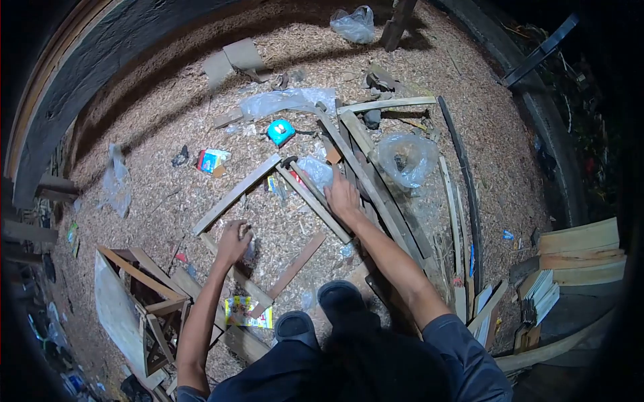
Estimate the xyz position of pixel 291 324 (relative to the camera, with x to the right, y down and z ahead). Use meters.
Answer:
(-0.070, 0.346, 0.504)

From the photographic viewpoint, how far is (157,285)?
43.4 cm

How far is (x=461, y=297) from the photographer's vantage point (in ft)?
1.805

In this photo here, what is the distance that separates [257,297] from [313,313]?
6.78 inches

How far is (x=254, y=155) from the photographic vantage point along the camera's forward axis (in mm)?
623

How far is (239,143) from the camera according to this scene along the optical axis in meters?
0.624

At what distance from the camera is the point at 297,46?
0.637 m

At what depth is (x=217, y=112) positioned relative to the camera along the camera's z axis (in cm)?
63.7

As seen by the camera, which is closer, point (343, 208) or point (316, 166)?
point (343, 208)

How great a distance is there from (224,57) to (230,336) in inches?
38.54

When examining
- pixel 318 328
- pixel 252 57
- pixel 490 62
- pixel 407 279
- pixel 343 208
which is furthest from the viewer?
pixel 490 62

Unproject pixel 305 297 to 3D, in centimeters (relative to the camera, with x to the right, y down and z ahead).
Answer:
(-3.3, 28.4, 56.6)

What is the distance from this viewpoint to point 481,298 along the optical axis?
1.736 ft

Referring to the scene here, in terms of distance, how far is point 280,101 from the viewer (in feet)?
2.107

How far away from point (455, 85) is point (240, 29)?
3.210 feet

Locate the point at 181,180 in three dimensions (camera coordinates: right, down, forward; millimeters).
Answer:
(-450, -71, 581)

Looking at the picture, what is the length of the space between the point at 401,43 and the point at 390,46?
0.478 feet

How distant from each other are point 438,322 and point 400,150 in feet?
1.813

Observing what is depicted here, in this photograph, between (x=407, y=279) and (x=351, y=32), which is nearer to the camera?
(x=407, y=279)

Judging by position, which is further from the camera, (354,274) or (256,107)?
(256,107)

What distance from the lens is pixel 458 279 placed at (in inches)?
22.85

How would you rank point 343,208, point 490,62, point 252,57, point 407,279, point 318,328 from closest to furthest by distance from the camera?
point 407,279
point 343,208
point 318,328
point 252,57
point 490,62

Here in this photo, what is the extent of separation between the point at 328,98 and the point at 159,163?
0.662m
